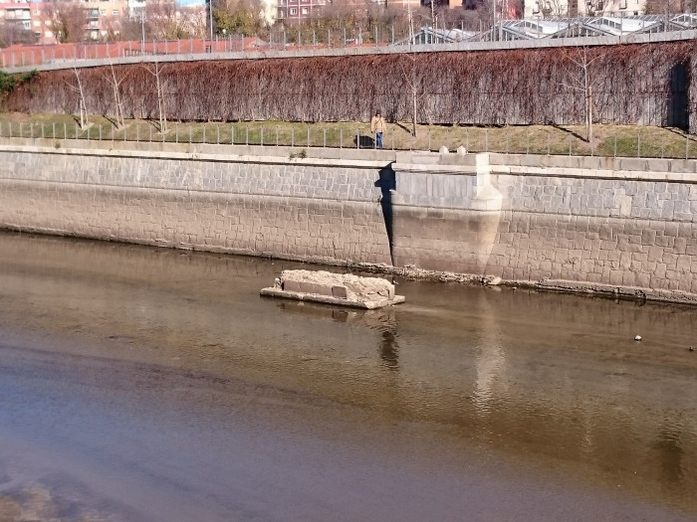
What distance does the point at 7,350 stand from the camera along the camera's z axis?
31.7m

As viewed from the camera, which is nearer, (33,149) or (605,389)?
(605,389)

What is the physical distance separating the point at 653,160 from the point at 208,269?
1661cm

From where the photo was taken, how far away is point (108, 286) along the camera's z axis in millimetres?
40276

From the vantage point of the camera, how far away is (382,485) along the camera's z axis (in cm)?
2182

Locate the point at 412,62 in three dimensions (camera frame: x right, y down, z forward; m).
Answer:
(3.02, -9.37, 53.70)

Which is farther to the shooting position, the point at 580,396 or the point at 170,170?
the point at 170,170

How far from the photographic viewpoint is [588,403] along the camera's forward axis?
26384 millimetres

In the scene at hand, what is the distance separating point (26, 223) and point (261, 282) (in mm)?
17458

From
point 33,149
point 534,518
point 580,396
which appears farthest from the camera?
point 33,149

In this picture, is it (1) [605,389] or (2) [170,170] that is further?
(2) [170,170]

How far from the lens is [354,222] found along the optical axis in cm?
4235

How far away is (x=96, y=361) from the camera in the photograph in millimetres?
30518

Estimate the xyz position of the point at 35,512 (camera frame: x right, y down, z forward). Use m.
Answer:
(-5.66, 4.55, 20.58)

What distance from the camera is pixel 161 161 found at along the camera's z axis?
4865cm

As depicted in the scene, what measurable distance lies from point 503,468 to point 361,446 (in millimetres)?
3091

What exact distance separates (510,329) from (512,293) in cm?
455

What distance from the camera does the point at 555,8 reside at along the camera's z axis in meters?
76.9

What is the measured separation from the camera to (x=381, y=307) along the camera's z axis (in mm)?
35599

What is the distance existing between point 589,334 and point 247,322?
398 inches

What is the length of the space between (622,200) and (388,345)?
10141mm

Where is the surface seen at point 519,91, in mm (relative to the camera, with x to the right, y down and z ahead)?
(7480, -7415, 50002)

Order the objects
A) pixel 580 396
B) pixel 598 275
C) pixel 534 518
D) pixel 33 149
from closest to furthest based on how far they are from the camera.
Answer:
1. pixel 534 518
2. pixel 580 396
3. pixel 598 275
4. pixel 33 149
